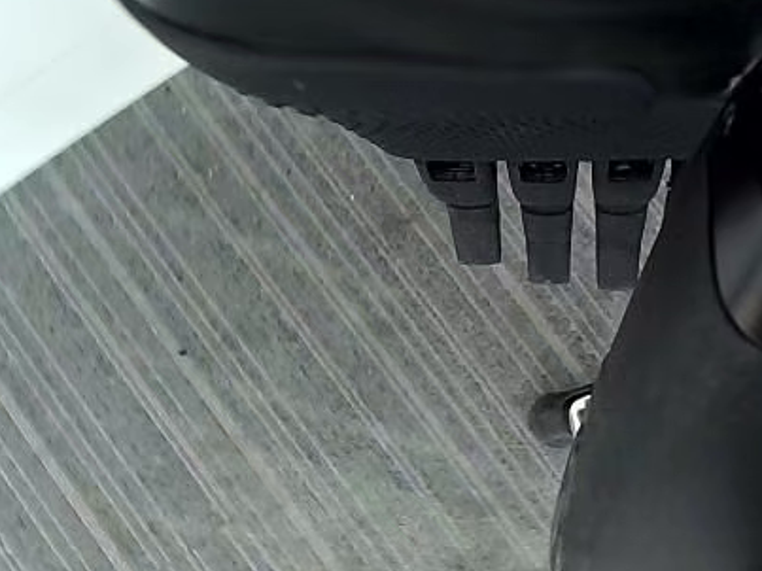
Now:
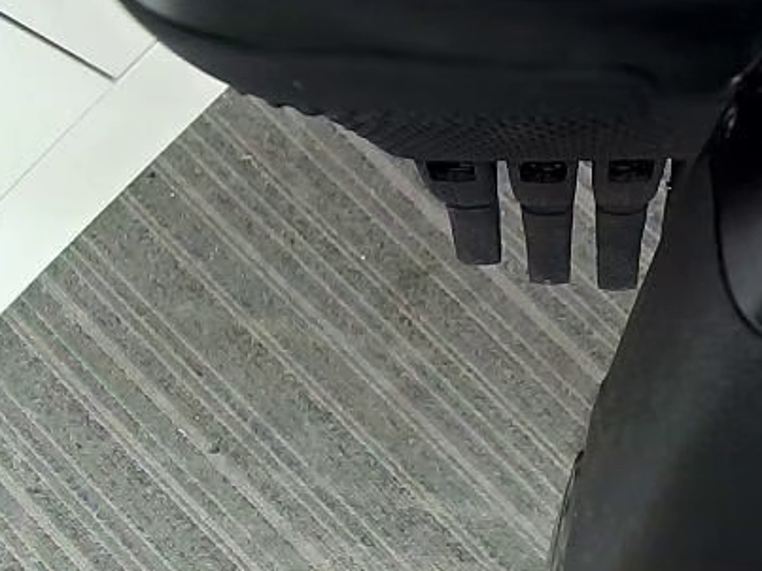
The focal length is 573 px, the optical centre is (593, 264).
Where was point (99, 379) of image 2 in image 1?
[82, 269]
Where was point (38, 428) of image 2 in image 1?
[15, 307]
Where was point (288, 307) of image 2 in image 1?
[275, 230]
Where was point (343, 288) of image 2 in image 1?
[328, 222]
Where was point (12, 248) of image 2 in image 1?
[23, 132]
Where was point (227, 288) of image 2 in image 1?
[221, 204]
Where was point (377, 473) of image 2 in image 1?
[333, 397]
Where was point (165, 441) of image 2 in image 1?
[136, 337]
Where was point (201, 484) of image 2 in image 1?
[163, 383]
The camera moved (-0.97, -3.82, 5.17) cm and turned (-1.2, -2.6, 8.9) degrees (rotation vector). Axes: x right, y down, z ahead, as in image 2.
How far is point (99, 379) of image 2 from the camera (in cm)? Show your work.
In image 1: (82, 269)
Lens distortion: small
Without the rotation = (82, 269) rotated by (1.2, 2.6, -8.9) degrees = (133, 331)
Shift in y = 331 - 379 = -48 px
Pixels from centre = 331 - 264 = 67 px
Depth = (focal length * move down - pixels from centre * move ahead) / shift = (573 * (-3.82) - 67 * 5.17) / (-48) = (-2188.86 - 346.39) / (-48) = -2535.25 / (-48) = 52.8 cm
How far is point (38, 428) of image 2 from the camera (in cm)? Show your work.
In image 1: (15, 307)
Lens distortion: small
Without the rotation = (15, 307) rotated by (1.2, 2.6, -8.9) degrees = (78, 376)
Shift in y = 376 - 428 = -52 px
Pixels from centre = 376 - 264 = 112 px
Depth = (focal length * move down - pixels from centre * move ahead) / shift = (573 * (-3.82) - 112 * 5.17) / (-52) = (-2188.86 - 579.04) / (-52) = -2767.9 / (-52) = 53.2 cm
